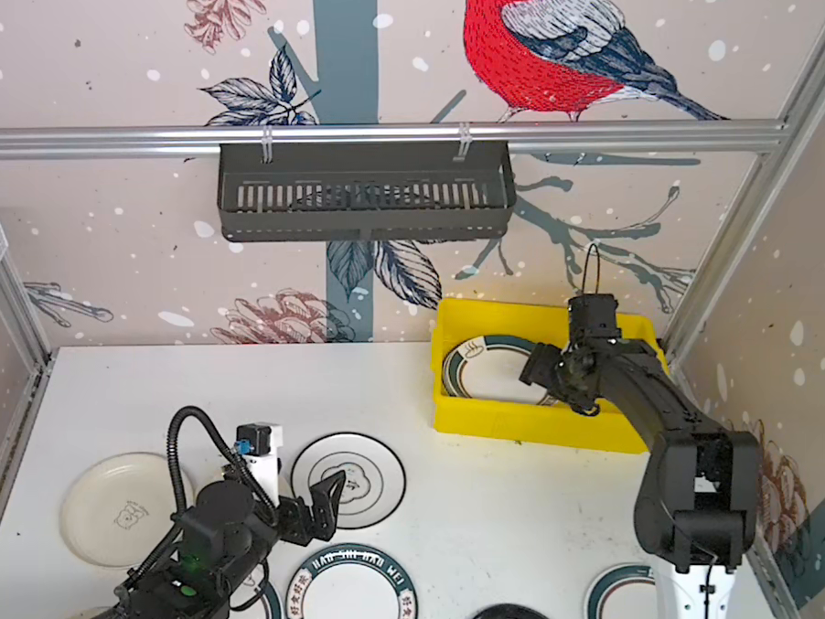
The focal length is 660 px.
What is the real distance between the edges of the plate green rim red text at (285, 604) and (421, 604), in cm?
18.5
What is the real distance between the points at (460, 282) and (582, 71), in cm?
38.5
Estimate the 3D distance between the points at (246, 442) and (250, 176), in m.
0.462
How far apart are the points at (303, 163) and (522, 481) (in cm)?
60.4
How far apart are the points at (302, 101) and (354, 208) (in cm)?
19.5
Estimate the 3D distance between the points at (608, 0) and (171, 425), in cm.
78.4
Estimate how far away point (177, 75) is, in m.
0.924
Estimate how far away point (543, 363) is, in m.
1.014
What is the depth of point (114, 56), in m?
0.904
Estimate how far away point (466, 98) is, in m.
0.956
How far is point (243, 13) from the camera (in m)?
0.871
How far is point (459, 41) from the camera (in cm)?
90.4
